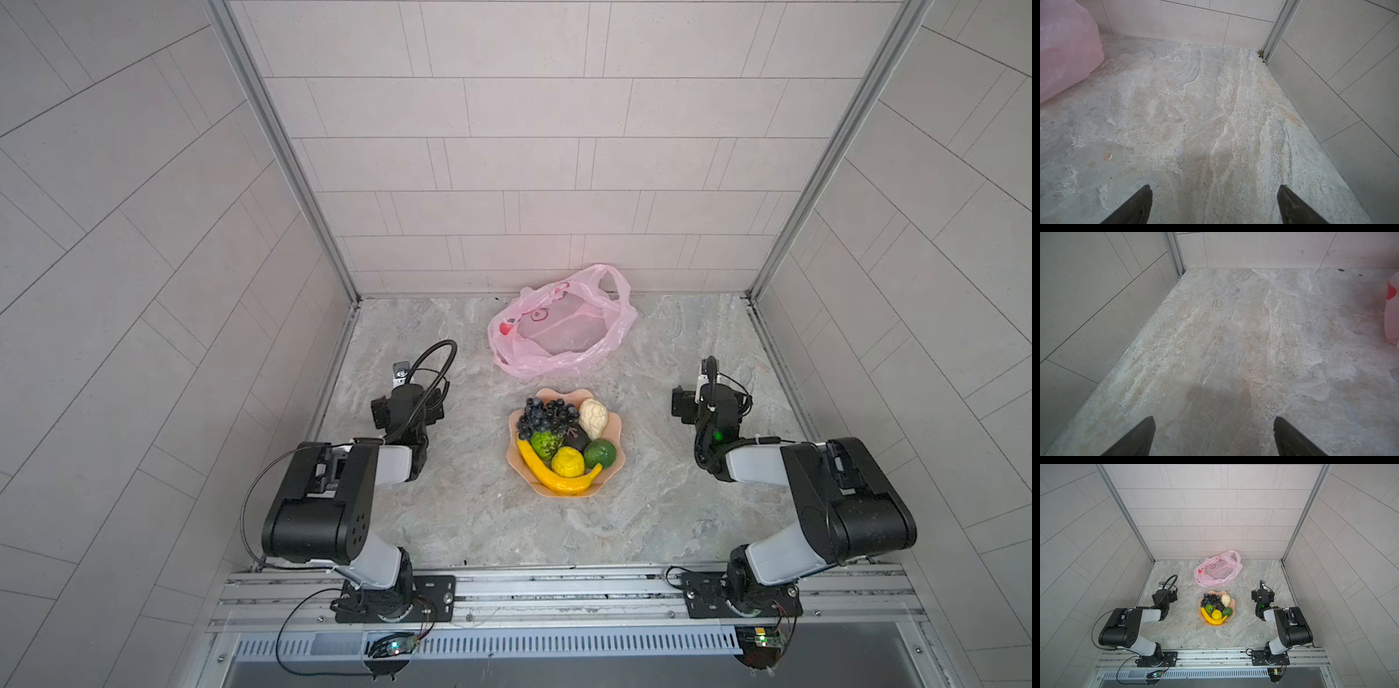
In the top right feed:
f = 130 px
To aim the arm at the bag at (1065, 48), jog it 21 cm left and 9 cm up.
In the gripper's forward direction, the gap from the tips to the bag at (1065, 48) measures 14 cm.
